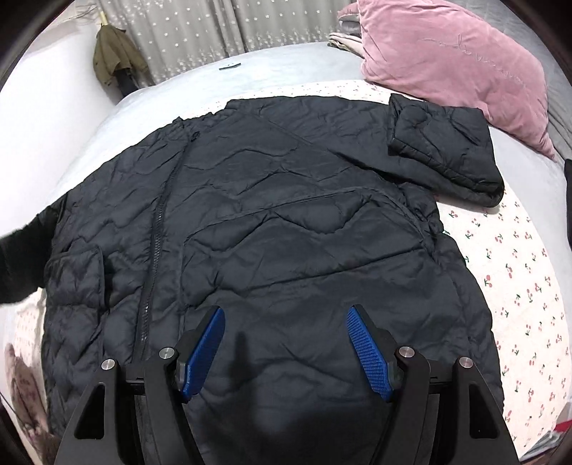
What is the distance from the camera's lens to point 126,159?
33.0 cm

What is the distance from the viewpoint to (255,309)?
15.3 cm

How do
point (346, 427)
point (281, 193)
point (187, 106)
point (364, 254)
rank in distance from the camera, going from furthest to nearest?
point (187, 106)
point (281, 193)
point (364, 254)
point (346, 427)

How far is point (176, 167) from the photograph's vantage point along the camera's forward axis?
0.898 feet

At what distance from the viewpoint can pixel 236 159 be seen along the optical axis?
0.252m

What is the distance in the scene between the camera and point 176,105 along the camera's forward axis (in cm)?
49.2

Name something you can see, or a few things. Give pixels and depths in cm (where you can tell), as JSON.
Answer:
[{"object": "olive garment", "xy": [114, 57]}, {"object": "black quilted jacket", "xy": [271, 214], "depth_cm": 20.0}, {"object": "pink velvet pillow", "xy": [450, 60]}, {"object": "bed", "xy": [286, 68], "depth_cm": 51.6}, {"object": "pale cherry-print sheet", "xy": [515, 271]}]

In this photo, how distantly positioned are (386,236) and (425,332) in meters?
0.086

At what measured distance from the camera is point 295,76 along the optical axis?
450 mm

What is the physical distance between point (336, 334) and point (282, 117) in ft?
1.029

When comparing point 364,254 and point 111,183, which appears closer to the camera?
point 364,254

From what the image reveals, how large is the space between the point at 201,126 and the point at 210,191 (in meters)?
0.216

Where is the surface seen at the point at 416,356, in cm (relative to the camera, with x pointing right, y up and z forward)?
(5.1, -4.1, 6.8)

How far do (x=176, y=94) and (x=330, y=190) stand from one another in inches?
30.50

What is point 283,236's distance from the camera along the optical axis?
189mm

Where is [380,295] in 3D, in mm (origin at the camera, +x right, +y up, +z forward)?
(66, -31, 140)

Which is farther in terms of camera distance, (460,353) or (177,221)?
(177,221)

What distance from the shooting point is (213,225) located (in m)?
0.204
